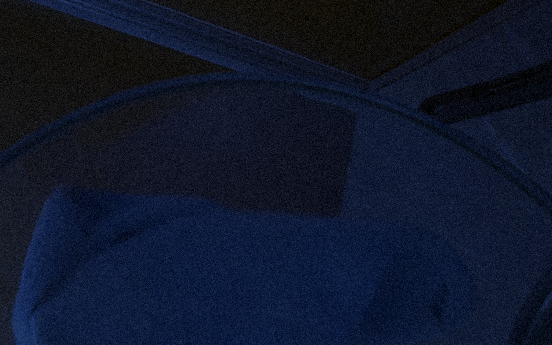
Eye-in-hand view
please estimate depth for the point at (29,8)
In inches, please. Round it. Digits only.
28

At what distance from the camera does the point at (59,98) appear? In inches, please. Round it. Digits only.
28

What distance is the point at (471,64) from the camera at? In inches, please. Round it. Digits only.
24

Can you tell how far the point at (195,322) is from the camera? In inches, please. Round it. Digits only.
5

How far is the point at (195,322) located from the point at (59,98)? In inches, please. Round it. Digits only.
27

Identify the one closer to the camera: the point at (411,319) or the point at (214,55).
point at (411,319)

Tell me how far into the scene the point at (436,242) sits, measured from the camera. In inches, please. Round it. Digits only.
6

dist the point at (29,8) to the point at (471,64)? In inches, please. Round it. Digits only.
26

